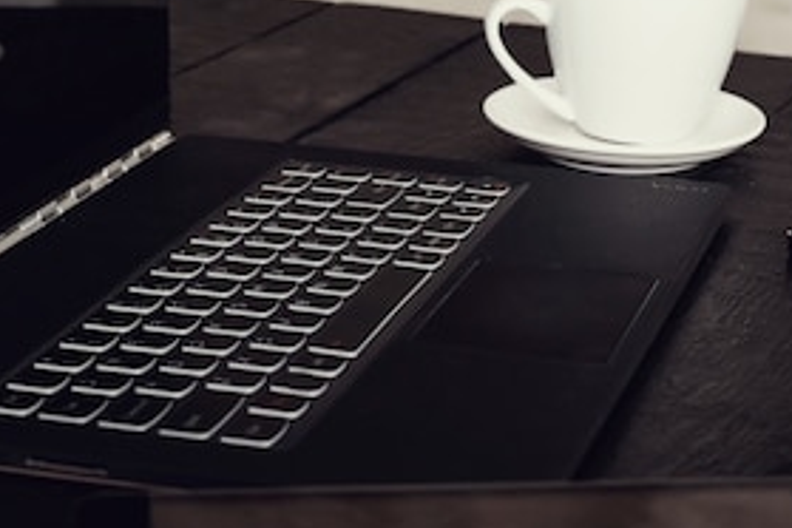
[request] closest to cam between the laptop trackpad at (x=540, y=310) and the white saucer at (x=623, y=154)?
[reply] the laptop trackpad
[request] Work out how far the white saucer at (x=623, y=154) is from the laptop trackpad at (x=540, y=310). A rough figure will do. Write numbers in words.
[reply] nineteen centimetres
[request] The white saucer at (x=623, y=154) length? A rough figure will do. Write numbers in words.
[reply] twelve centimetres
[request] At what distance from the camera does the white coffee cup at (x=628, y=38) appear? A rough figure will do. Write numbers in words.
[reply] one hundred thirty centimetres
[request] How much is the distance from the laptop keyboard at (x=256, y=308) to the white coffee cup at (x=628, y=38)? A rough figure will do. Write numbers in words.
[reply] twenty-five centimetres
